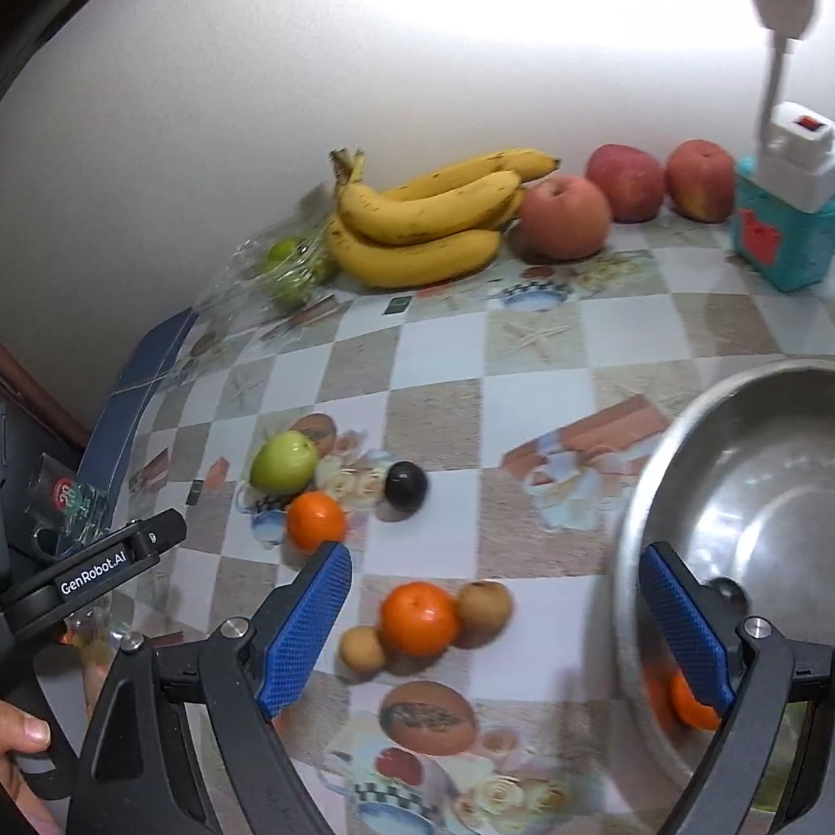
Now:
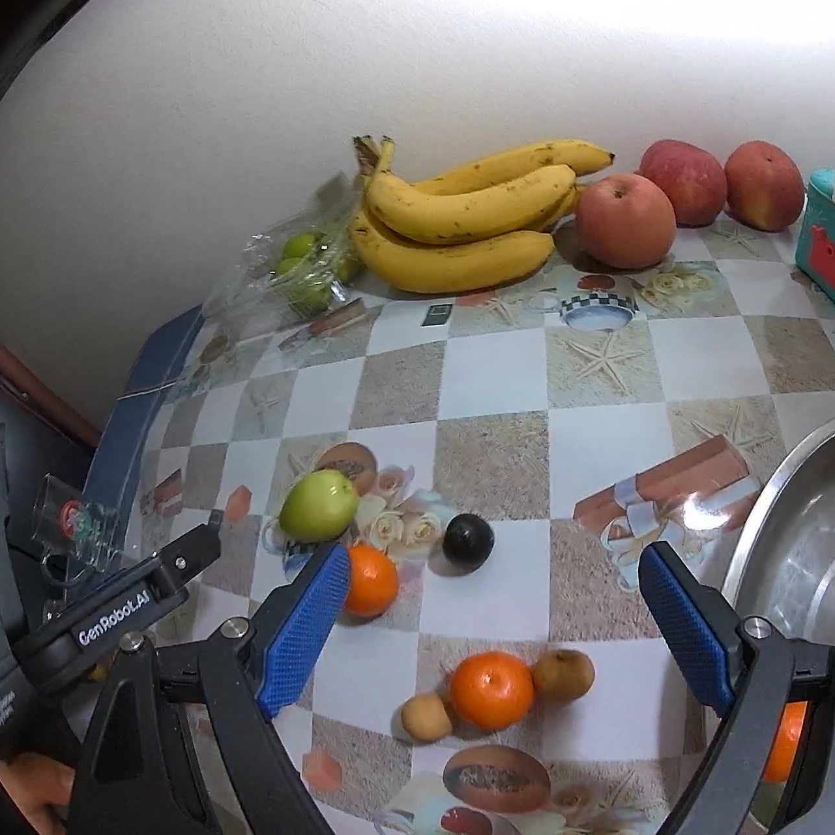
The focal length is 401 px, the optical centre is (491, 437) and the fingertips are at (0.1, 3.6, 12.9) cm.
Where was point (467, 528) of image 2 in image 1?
[404, 473]
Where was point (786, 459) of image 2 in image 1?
[692, 407]
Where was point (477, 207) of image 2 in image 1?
[431, 210]
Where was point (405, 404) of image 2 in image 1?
[363, 379]
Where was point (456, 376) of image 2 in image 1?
[407, 354]
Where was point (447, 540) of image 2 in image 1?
[388, 485]
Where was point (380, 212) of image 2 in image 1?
[350, 217]
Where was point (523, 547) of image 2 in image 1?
[455, 493]
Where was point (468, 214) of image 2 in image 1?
[424, 216]
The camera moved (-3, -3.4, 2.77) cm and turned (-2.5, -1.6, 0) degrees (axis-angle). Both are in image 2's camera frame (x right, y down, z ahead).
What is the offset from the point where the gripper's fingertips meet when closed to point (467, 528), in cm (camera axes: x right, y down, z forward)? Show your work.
In image 1: (404, 473)
Lens distortion: small
With the camera's turn undone = (404, 473) rotated by (2.5, 1.6, 0) degrees = (416, 455)
Disparity in y = 455 - 528 = -73 px
Pixels from centre = 455 - 437 = 18 px
Depth = (focal length * move down - pixels from centre * move ahead) / disparity = (401 * (-3.4) - 18 * 2.77) / (-73) = (-1363.4 - 49.86) / (-73) = -1413.26 / (-73) = 19.4 cm
Right of the camera = (x - centre x) * depth / focal length = (467 - 491) * 19.4 / 401 = -1.2 cm
Down from the camera = (y - centre y) * depth / focal length = (528 - 437) * 19.4 / 401 = 4.4 cm
Offset = (right, down, depth) - fingertips = (-1.2, 4.4, 19.4) - (0.1, 3.6, 12.9) = (-1.3, 0.8, 6.5) cm
If I closed now, would that point be between the fingertips? no
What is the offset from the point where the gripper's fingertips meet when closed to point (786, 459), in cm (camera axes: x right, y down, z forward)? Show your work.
In image 1: (692, 407)
Lens distortion: too large to triangulate
Depth: about 14.6 cm
Right of the camera: about 13.4 cm
Down from the camera: about 1.0 cm
Offset = (right, down, depth) - fingertips = (13.4, 1.0, 14.6) - (0.1, 3.6, 12.9) = (13.3, -2.6, 1.7) cm
If I closed now, would that point be between the fingertips? no
